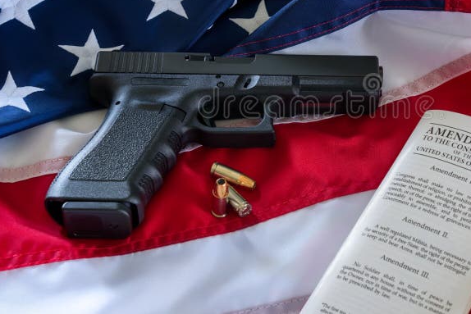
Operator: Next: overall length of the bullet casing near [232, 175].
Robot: The length of the bullet casing near [232, 175] is about 27 mm.
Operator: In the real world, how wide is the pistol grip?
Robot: From the image, the width of the pistol grip is estimated at 45 mm.
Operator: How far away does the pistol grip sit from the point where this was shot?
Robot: Relative to the camera, the pistol grip sits at a depth of 569 mm.
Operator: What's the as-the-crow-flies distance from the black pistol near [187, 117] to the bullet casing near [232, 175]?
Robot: Straight-line distance, the black pistol near [187, 117] to the bullet casing near [232, 175]: 48 mm.
